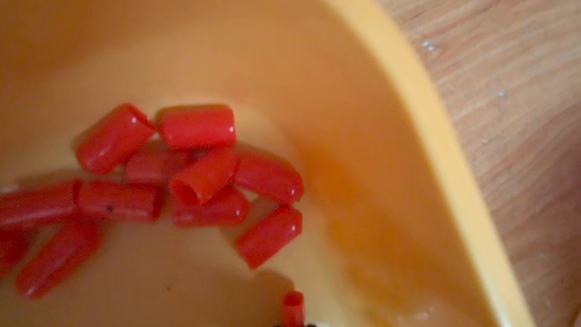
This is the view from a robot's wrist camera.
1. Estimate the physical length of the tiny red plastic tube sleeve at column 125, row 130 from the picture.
23 mm.
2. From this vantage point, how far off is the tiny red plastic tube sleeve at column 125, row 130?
85 mm.
